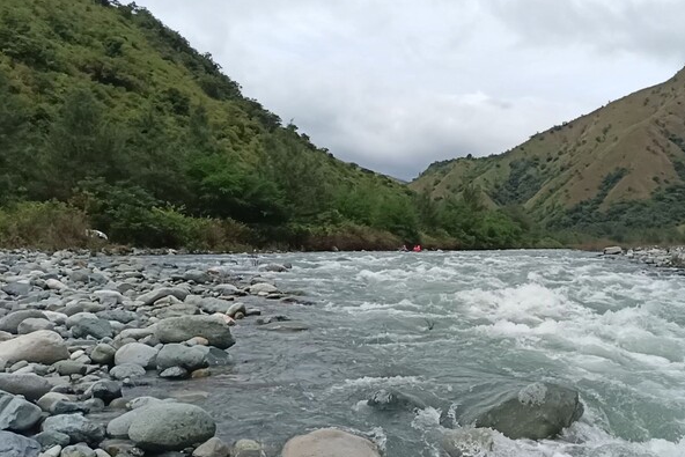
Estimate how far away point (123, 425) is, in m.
5.391
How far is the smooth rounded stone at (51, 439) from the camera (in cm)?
490.2
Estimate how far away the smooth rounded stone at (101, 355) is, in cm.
754.7
